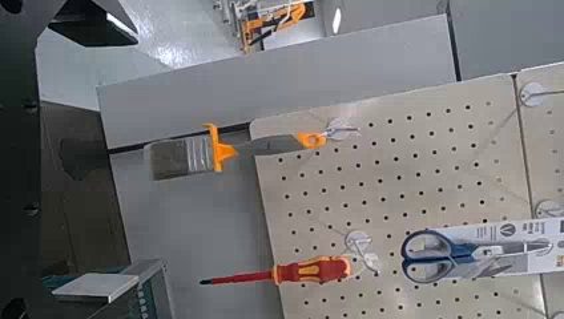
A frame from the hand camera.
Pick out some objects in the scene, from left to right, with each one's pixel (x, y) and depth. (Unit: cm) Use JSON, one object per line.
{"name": "red screwdriver", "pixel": [322, 270], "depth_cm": 36.3}
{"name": "blue scissors", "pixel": [430, 257], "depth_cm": 35.5}
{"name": "beige pegboard", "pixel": [450, 154], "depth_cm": 43.2}
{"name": "beige pegboard", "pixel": [543, 125], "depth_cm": 42.0}

